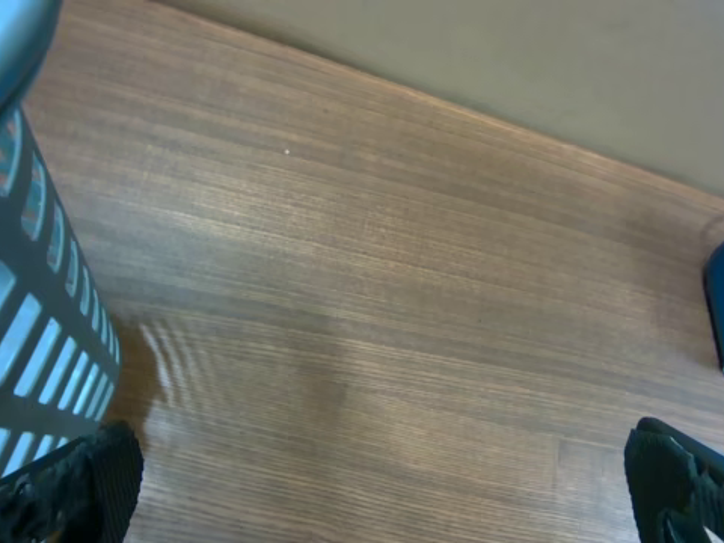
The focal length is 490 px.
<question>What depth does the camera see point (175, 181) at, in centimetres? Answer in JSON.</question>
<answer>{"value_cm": 37.5}</answer>
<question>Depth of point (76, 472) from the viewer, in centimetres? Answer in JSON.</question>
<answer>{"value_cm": 7.9}</answer>
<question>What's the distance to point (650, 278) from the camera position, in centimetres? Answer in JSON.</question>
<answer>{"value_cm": 42.5}</answer>
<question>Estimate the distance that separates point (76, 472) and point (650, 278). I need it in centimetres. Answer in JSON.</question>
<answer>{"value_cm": 46.2}</answer>
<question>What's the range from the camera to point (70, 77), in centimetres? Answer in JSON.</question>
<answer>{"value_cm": 39.3}</answer>
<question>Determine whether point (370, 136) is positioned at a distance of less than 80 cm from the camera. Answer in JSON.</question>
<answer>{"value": true}</answer>
